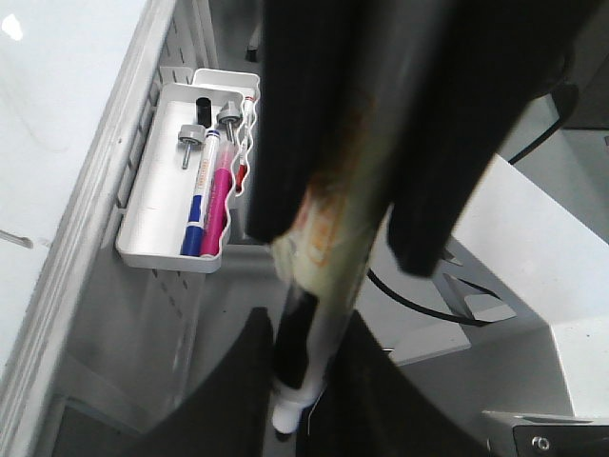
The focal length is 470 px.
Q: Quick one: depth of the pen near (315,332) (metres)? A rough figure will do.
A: ~0.10 metres
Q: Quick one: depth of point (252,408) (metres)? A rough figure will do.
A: ~0.07 metres
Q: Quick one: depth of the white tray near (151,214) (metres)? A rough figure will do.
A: ~0.42 metres
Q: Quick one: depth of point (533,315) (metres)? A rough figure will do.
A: ~0.41 metres
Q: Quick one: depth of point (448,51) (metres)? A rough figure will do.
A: ~0.06 metres
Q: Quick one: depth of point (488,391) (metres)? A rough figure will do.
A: ~0.47 metres
